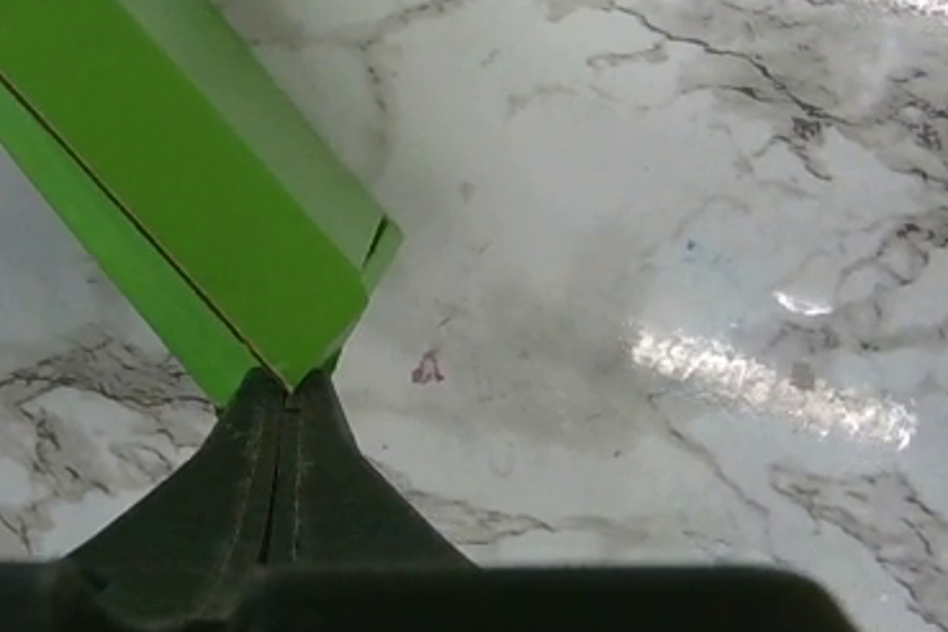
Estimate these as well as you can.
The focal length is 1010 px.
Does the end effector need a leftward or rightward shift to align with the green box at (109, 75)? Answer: Left for the green box.
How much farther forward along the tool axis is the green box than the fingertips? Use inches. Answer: About 1.1 inches along the axis.
